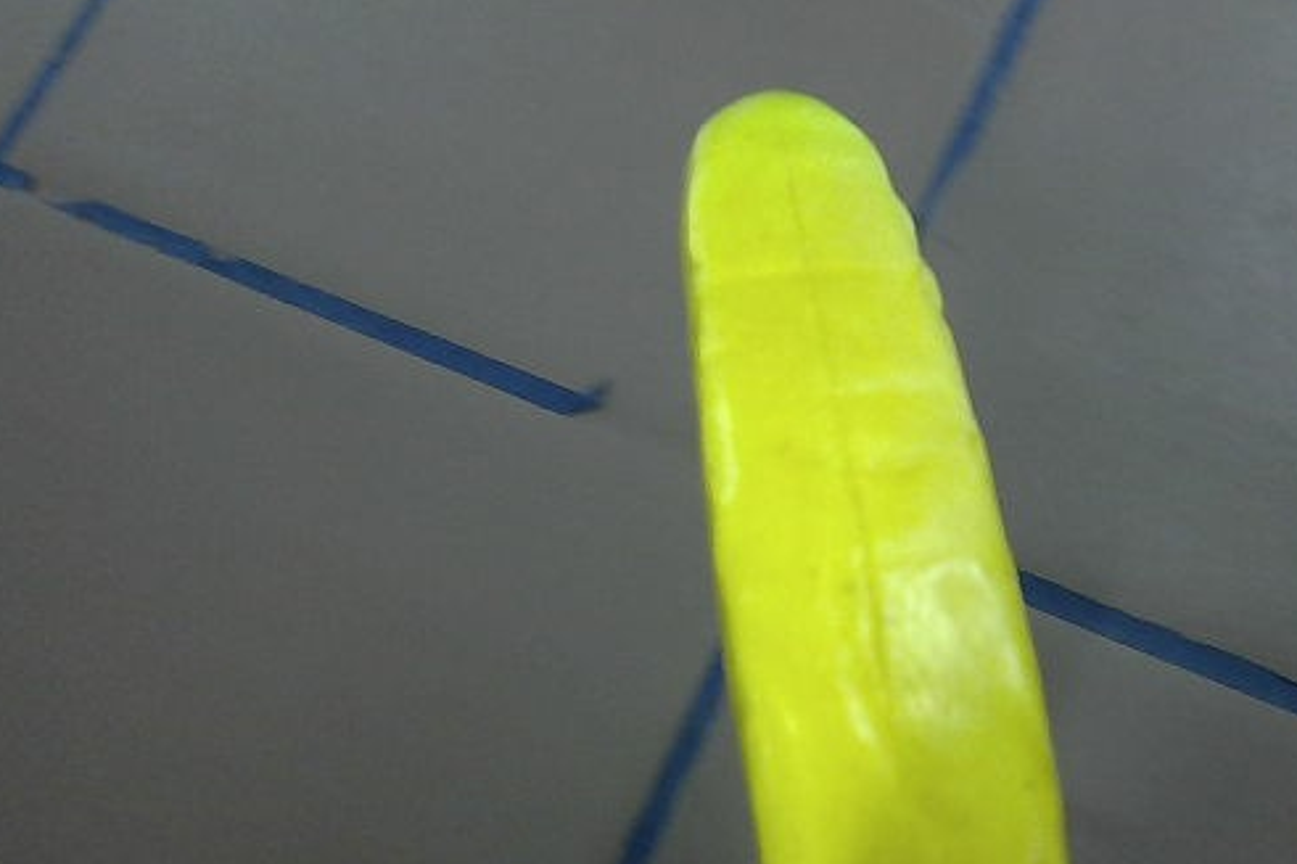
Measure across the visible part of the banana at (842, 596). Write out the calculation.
Actual size: about 3.2 cm
Edges: (722, 616), (1011, 570)
Size in the image = sqrt((1011 - 722)^2 + (616 - 570)^2) = 293 px
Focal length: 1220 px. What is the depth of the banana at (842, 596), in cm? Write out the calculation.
Depth = focal length * actual size / size in the image = 1220 * 3.2 / 293 = 13.3 cm
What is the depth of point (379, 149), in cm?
50.0
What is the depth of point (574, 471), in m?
0.44
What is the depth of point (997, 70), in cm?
46.3
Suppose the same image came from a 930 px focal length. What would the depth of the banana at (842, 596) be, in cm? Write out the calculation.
Depth = focal length * actual size / size in the image = 930 * 3.2 / 293 = 10.2 cm
